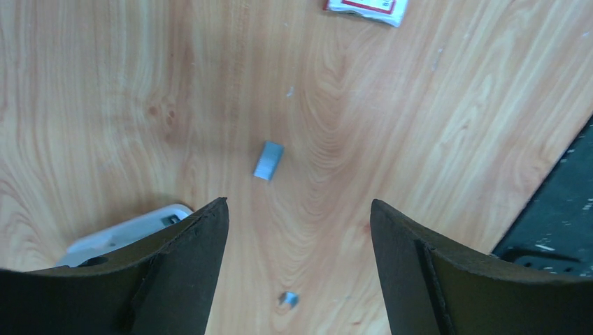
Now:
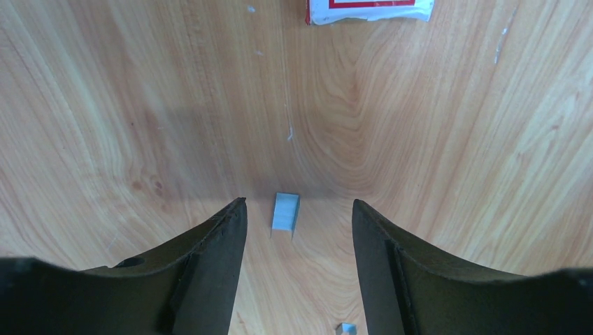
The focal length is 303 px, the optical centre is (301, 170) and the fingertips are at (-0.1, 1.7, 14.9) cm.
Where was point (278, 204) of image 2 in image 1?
[265, 152]
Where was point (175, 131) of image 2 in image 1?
[204, 69]
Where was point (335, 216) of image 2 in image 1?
[306, 172]
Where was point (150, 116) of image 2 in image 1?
[189, 52]
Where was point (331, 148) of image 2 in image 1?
[317, 110]
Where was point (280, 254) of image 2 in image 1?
[252, 204]
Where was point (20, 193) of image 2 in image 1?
[41, 95]
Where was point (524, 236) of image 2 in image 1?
[441, 216]
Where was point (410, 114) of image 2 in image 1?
[375, 96]
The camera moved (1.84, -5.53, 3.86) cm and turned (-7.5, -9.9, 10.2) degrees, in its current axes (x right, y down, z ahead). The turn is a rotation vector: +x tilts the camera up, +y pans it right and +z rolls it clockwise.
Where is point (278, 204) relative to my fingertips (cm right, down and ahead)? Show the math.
Same point in image 1: (265, 152)
Lens distortion: small
With the camera's turn undone = (265, 152) rotated by (7.5, 9.9, -10.2) degrees = (311, 114)
Disparity in y = 114 − 204 = -90 px
Pixels from centre = 114 − 170 = -56 px
Depth = (focal length × move down − pixels from centre × move ahead) ÷ disparity = (303 × (-5.53) − (-56) × 3.86) ÷ (-90) = (-1675.59 − (-216.16)) ÷ (-90) = -1459.43 ÷ (-90) = 16.2 cm
Right of the camera = (x − centre x) × depth ÷ focal length = (278 − 301) × 16.2 ÷ 303 = -1.2 cm
Down from the camera = (y − centre y) × depth ÷ focal length = (204 − 170) × 16.2 ÷ 303 = 1.8 cm
From the fingertips = (right, down, depth) − fingertips = (-1.2, 1.8, 16.2) − (-0.1, 1.7, 14.9) = (-1.1, 0.1, 1.3) cm
Would closing now pinch that exact spot? maybe
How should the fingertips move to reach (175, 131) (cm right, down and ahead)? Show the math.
Same point in image 1: (204, 69)
Lens distortion: small
With the camera's turn undone = (204, 69) rotated by (7.5, 9.9, -10.2) degrees = (236, 43)
Disparity in y = 43 − 131 = -88 px
Pixels from centre = 43 − 170 = -127 px
Depth = (focal length × move down − pixels from centre × move ahead) ÷ disparity = (303 × (-5.53) − (-127) × 3.86) ÷ (-88) = (-1675.59 − (-490.22)) ÷ (-88) = -1185.37 ÷ (-88) = 13.5 cm
Right of the camera = (x − centre x) × depth ÷ focal length = (175 − 301) × 13.5 ÷ 303 = -5.6 cm
Down from the camera = (y − centre y) × depth ÷ focal length = (131 − 170) × 13.5 ÷ 303 = -1.7 cm
From the fingertips = (right, down, depth) − fingertips = (-5.6, -1.7, 13.5) − (-0.1, 1.7, 14.9) = (-5.5, -3.4, -1.4) cm
Would closing now pinch that exact spot? no
